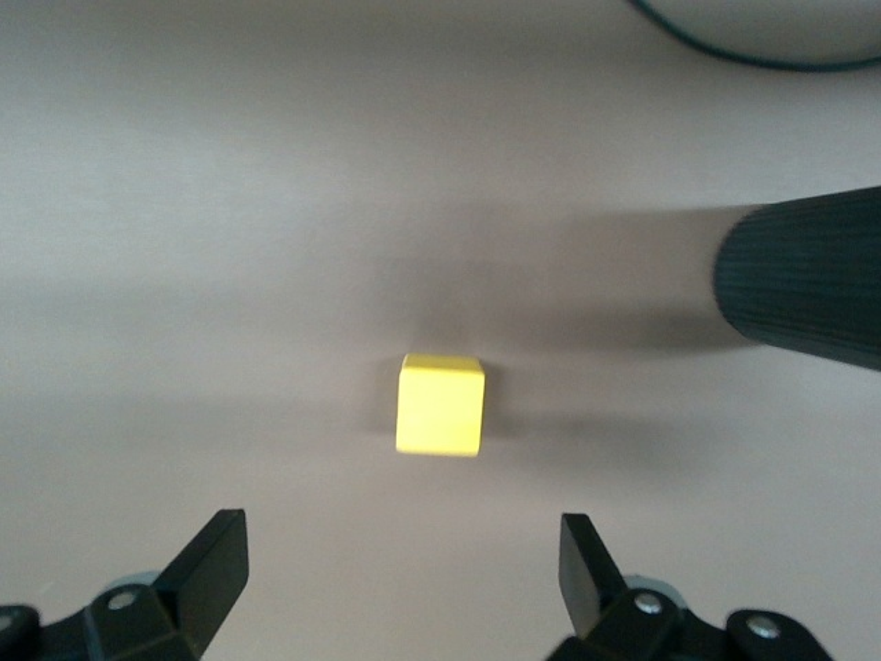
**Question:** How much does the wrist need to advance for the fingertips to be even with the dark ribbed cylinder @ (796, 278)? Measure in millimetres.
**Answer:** 116 millimetres

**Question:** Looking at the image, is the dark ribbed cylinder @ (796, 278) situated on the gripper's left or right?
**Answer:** right

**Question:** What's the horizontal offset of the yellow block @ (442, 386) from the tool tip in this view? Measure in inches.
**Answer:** 0.4 inches right

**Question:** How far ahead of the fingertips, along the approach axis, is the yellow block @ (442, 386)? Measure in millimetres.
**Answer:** 147 millimetres

